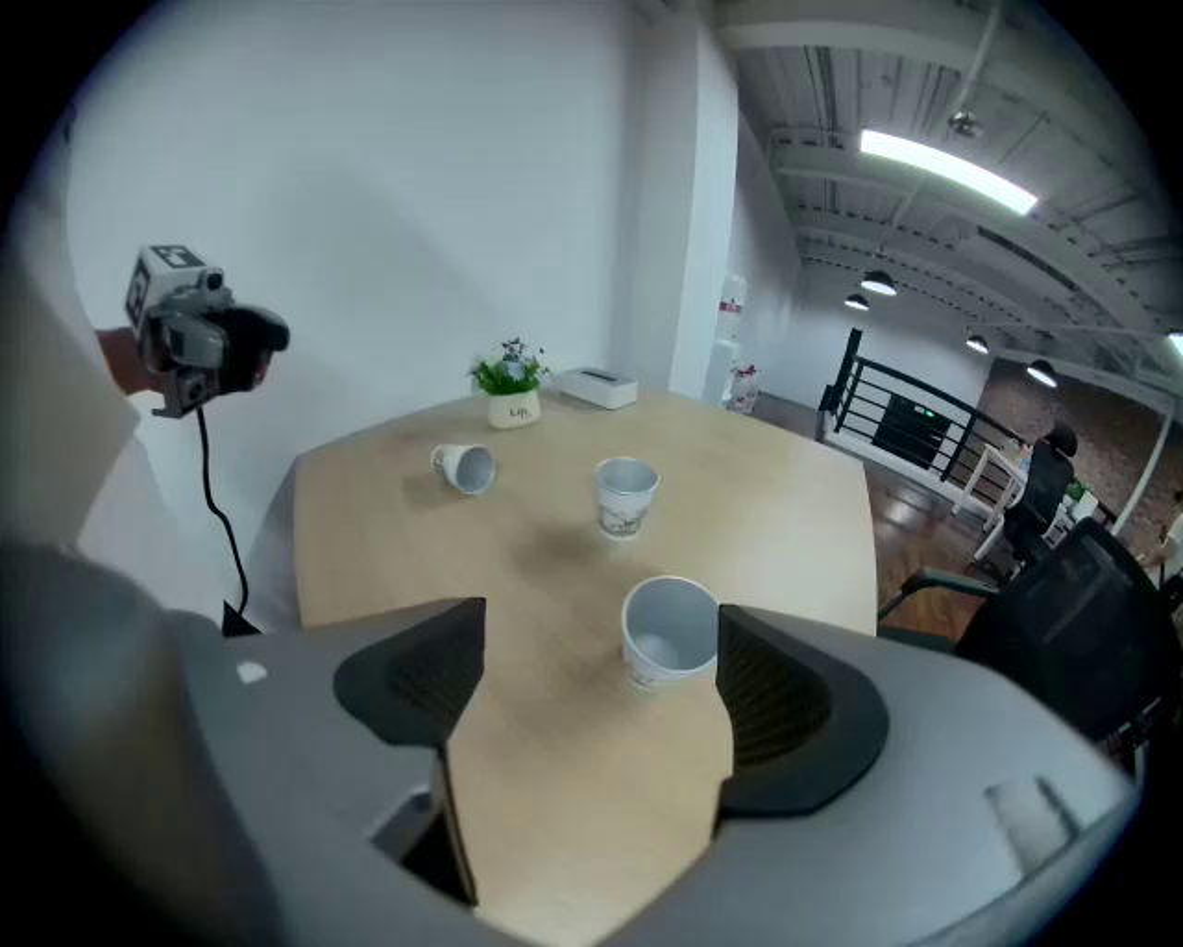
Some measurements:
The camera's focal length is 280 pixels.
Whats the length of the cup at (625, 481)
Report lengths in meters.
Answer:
0.099
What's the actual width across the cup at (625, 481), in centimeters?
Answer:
5.8
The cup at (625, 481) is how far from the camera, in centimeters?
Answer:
35.3
